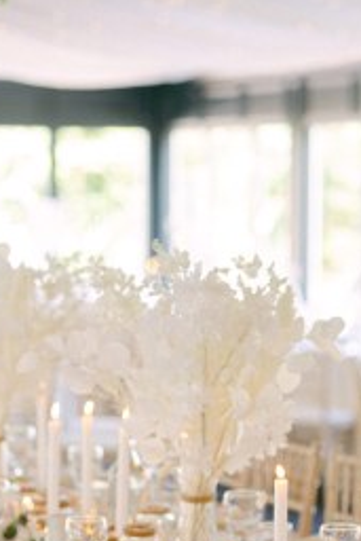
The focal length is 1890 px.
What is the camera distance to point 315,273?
46.7ft

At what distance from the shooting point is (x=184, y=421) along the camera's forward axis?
14.0 feet

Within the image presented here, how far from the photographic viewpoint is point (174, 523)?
4.64 meters

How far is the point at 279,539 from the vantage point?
12.5 feet

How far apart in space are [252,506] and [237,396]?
633 millimetres

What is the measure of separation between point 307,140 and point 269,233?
2.74 ft

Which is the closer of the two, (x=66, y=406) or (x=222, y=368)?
(x=222, y=368)

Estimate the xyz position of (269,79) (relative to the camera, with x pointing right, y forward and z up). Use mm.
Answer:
(687, 14654, 1480)

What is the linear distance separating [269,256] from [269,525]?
9.63 meters

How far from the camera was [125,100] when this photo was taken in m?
16.1

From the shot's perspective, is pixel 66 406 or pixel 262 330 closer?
pixel 262 330

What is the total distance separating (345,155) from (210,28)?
10.4 ft

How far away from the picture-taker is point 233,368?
4.28 meters

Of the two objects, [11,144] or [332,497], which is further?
[11,144]

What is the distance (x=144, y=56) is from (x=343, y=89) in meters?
2.05

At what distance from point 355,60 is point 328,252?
5.36 feet

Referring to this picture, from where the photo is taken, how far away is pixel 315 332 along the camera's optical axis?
4.14 meters

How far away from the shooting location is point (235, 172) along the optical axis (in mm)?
15183

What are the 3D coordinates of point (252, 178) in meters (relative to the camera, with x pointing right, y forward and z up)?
(0.57, 14.91, 0.72)

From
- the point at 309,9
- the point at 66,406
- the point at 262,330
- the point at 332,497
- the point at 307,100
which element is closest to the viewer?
the point at 262,330

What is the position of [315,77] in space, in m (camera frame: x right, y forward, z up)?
(1.01, 14.13, 1.44)

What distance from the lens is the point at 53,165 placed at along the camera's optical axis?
15803 mm

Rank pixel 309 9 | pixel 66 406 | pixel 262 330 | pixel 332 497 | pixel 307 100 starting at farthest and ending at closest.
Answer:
pixel 307 100 > pixel 66 406 > pixel 309 9 > pixel 332 497 > pixel 262 330
